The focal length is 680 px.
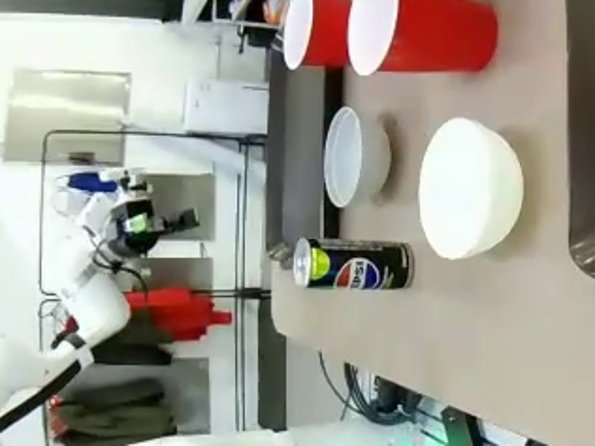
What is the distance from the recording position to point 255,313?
14.479 ft

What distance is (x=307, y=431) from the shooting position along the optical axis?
103.1 centimetres

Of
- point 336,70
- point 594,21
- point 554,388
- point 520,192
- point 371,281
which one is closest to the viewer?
point 594,21

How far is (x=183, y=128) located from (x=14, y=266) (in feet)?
4.32

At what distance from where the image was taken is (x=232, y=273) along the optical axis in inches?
170.55

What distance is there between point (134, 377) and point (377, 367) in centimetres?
373.1

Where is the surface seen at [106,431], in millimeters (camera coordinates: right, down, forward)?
(-1264, 1297, 4152)

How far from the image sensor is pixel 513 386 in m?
0.52

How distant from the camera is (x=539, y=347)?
0.49 meters

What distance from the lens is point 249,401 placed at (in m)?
4.43

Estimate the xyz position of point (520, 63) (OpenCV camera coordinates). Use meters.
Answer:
(0.178, -0.134, 0.529)

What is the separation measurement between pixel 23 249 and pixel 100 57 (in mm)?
1222

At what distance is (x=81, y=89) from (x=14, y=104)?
42.5 centimetres

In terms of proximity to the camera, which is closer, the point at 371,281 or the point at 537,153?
the point at 537,153

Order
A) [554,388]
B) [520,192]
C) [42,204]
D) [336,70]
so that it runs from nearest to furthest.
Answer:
[554,388] < [520,192] < [336,70] < [42,204]

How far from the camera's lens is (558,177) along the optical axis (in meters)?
0.48

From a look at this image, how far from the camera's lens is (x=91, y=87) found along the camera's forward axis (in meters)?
4.00

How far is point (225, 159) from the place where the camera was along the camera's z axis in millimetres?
4289

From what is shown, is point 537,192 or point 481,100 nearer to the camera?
point 537,192

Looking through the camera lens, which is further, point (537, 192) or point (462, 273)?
point (462, 273)

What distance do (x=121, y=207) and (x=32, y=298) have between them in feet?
10.19

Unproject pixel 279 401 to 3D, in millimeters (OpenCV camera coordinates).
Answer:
(-140, 1192, 4493)

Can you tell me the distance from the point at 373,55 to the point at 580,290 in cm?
25.6
